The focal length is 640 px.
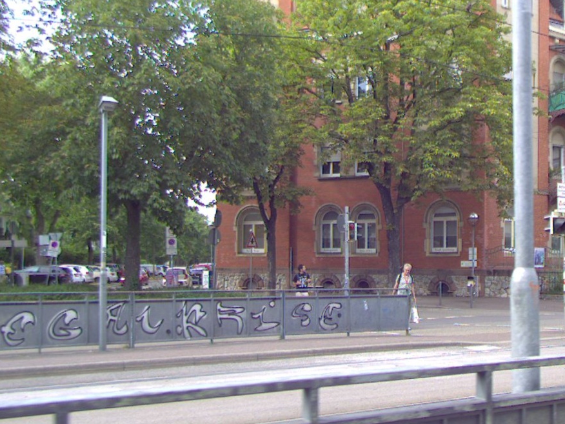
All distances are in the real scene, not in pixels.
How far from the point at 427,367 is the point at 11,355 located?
601cm

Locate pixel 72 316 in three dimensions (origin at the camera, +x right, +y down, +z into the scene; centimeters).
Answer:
(-343, 168, 1088)

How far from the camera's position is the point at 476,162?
26800 mm

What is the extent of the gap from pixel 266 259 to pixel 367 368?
78.3 feet

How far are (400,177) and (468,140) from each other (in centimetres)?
345

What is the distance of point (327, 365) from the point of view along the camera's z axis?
910 centimetres

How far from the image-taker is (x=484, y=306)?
21.9m

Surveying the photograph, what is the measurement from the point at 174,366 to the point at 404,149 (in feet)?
67.4

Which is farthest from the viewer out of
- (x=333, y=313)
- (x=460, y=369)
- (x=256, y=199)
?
(x=256, y=199)

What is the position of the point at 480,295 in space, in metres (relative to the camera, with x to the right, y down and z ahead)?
(8.69, 3.48, 26.86)

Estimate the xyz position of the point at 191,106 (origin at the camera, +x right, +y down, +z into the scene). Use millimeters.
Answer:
(-2375, -2689, 17727)

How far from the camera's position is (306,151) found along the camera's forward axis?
35486 mm

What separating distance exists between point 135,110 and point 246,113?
5375mm

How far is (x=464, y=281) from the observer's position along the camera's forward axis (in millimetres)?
26890

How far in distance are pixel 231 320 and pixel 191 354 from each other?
2492 mm

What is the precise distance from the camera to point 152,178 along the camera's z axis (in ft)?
58.4

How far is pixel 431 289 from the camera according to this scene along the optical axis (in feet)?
101

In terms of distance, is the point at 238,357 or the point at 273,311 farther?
the point at 273,311

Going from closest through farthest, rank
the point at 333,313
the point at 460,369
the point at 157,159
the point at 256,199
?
the point at 460,369 < the point at 333,313 < the point at 157,159 < the point at 256,199

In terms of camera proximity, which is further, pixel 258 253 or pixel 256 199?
pixel 258 253

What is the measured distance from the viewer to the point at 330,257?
3449 centimetres

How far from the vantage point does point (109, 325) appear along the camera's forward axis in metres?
11.1

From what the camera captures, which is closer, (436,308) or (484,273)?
(436,308)
